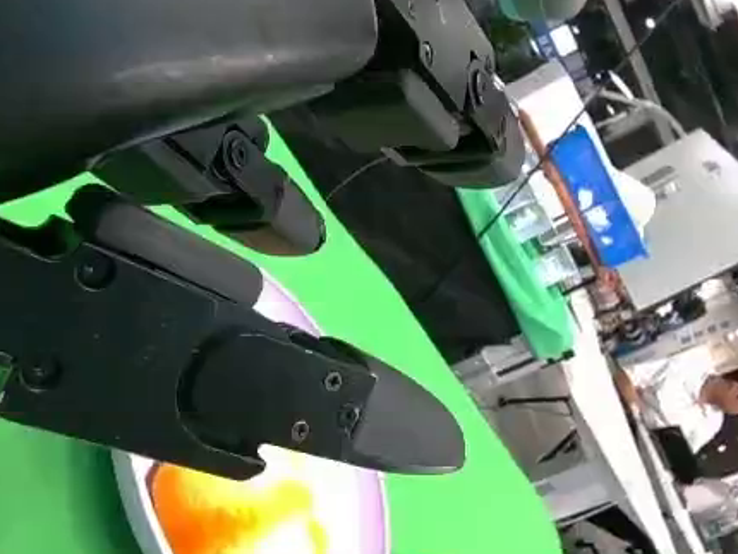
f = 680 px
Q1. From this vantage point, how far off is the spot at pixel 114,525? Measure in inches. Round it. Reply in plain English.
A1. The range from the camera to the spot at pixel 114,525 is 10 inches.

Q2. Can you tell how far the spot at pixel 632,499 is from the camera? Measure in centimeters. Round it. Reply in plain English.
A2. Seen from the camera, the spot at pixel 632,499 lies at a depth of 118 centimeters.

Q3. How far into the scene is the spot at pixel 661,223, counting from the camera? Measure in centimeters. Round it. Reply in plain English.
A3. In this image, the depth of the spot at pixel 661,223 is roughly 148 centimeters.

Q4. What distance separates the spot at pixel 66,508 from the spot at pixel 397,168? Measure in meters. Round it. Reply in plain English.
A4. From the spot at pixel 66,508 to the spot at pixel 397,168 it is 0.77 meters.

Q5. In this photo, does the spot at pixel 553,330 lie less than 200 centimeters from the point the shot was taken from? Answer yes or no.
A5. yes

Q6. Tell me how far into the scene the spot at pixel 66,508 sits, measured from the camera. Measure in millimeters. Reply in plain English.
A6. The spot at pixel 66,508 lies at roughly 236 millimeters from the camera.

